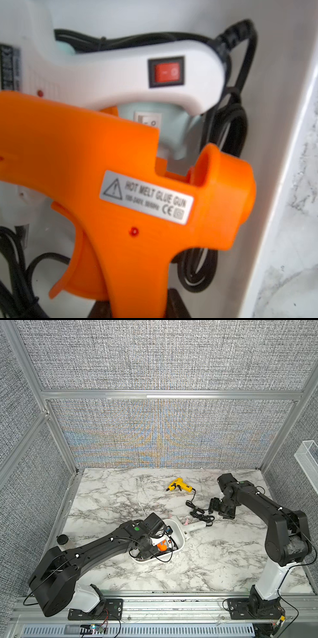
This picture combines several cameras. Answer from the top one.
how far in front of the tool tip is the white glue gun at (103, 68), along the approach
Approx. 35 mm.
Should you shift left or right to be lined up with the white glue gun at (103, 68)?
The white glue gun at (103, 68)? left.
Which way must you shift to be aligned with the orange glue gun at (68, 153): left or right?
Looks like left.
